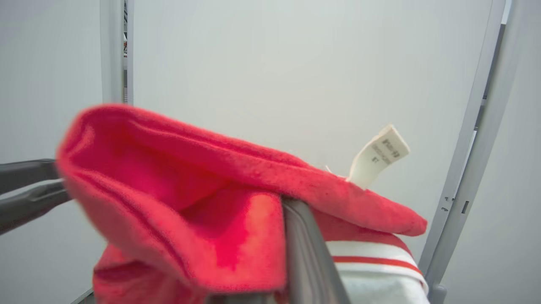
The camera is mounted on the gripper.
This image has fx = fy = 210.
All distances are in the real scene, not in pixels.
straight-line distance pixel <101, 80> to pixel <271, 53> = 47 cm
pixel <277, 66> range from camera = 56 cm
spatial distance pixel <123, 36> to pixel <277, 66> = 45 cm
